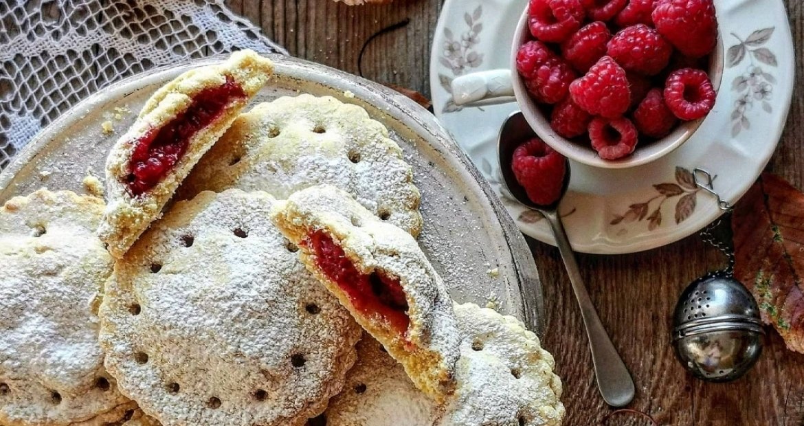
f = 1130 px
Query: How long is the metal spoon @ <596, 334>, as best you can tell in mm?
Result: Around 132 millimeters
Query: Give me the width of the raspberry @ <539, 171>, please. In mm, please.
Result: Around 23 millimeters
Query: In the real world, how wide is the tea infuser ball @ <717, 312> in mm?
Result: Around 36 millimeters
